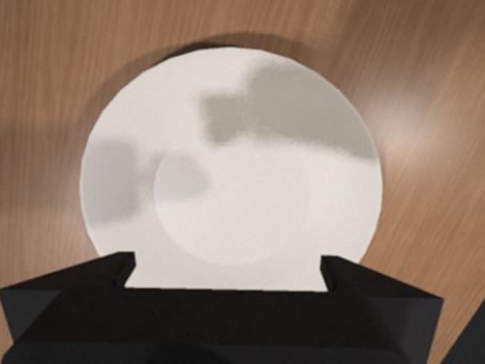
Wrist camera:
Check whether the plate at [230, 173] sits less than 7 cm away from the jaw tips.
no
